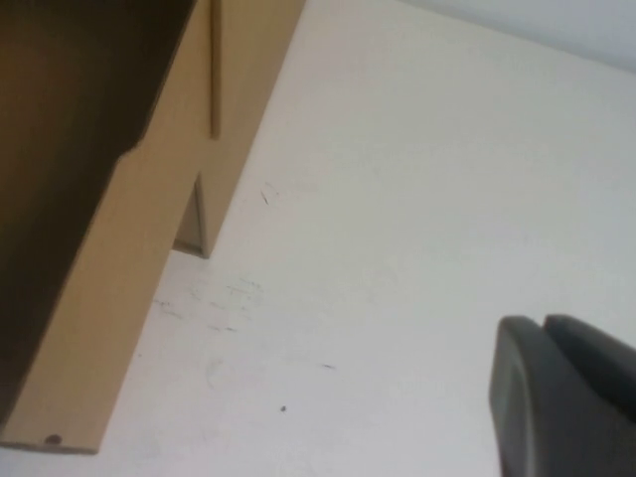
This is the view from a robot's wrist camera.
The white table near (417,200) or the surface at (116,430): which one is nearer the camera? Reply in plain English.
The surface at (116,430), by the look of it.
Could you check if the surface at (591,203) is closer to the camera than 30 cm? Write 1 for yes and 0 for no.
0
Who's farther from the camera here, the surface at (425,198) or the surface at (382,71)? Reply in plain English.
That would be the surface at (382,71).
Does the camera see the surface at (415,296) from a shorter distance than the surface at (310,81)? Write 1 for yes and 0 for no.
1
please estimate depth for the surface at (350,175)
Reply in plain English.
Roughly 56.2 cm.
Please give distance of the white table near (417,200) from the surface at (350,175). Reply in plain English.
I'd say 6.7 cm.
